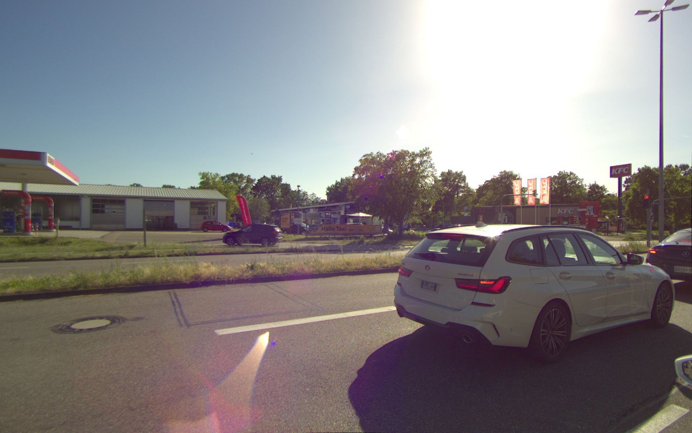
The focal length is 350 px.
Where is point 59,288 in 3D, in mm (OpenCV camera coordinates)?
(-5415, 1252, 6647)

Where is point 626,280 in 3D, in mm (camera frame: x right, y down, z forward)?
(3674, 783, 4692)

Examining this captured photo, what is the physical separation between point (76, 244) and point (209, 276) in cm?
1789

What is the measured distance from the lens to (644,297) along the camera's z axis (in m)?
5.02

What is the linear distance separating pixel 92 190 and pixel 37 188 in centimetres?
547

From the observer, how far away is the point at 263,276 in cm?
867

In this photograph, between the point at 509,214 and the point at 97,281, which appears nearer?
the point at 97,281

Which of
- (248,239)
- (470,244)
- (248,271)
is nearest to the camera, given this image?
(470,244)

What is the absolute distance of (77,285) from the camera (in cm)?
691

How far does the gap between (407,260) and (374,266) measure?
6.06m

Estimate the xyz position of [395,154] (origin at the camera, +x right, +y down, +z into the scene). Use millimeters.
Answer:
(4244, -5584, 32036)

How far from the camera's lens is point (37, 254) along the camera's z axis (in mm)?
16298

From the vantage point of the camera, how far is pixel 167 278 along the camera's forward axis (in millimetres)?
7782

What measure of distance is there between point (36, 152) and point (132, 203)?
24270 millimetres

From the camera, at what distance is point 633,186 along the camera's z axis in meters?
60.0

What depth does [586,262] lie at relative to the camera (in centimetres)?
431

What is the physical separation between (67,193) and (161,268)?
49.3 m

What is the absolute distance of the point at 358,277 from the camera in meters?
8.96

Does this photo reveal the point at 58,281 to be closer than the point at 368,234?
Yes

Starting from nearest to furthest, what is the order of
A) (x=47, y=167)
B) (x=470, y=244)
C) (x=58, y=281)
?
(x=470, y=244)
(x=58, y=281)
(x=47, y=167)

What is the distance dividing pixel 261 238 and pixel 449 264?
23.5 m

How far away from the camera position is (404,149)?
3264 cm
